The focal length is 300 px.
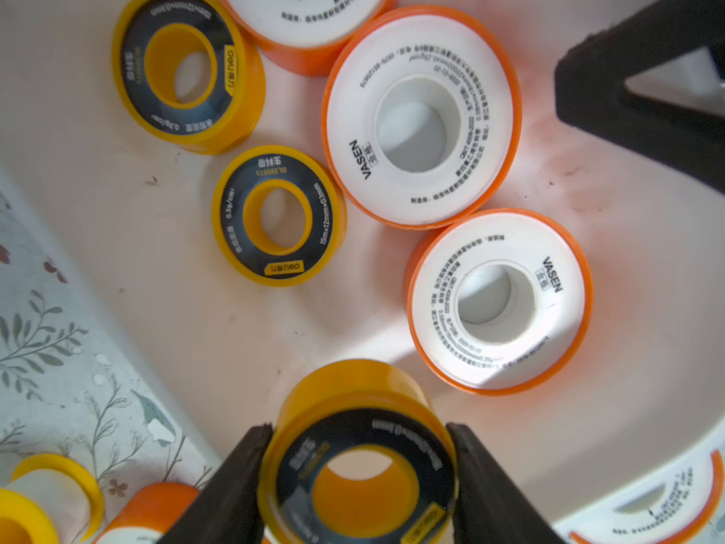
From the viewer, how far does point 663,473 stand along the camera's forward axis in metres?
0.089

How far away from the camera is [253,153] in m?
0.122

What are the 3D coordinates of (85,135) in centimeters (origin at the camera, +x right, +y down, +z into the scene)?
(-9.9, -4.6, 11.0)

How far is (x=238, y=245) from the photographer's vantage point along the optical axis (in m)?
0.128

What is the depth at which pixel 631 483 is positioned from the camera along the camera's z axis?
91mm

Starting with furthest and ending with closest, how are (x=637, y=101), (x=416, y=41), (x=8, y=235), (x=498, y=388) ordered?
(x=8, y=235), (x=498, y=388), (x=416, y=41), (x=637, y=101)

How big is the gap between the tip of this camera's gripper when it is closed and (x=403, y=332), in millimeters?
55

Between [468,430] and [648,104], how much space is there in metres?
0.089

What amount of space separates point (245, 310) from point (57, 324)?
0.110m

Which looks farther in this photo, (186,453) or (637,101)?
(186,453)

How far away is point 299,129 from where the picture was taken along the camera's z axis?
13.3cm

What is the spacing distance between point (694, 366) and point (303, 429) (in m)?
0.119

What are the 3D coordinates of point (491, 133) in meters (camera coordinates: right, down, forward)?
(0.047, -0.047, 0.109)

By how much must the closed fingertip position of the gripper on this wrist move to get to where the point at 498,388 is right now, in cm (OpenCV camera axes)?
(5.5, -0.5, 3.0)

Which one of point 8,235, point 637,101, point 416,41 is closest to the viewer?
point 637,101

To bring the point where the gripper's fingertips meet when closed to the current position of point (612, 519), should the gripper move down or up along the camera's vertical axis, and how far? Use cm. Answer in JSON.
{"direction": "down", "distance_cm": 5.6}

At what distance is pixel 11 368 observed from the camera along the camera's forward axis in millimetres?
168

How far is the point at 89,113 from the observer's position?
11.3 cm

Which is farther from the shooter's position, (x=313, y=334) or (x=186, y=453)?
(x=186, y=453)

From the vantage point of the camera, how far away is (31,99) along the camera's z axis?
0.316 ft

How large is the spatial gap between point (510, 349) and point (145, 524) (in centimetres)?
19.5

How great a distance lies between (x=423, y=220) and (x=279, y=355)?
0.087 meters

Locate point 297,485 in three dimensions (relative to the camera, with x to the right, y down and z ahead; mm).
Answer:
(-15, 47, 72)

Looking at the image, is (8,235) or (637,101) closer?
(637,101)

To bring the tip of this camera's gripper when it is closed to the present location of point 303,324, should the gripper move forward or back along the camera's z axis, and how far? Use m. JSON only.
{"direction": "forward", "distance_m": 0.049}

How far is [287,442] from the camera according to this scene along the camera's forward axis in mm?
71
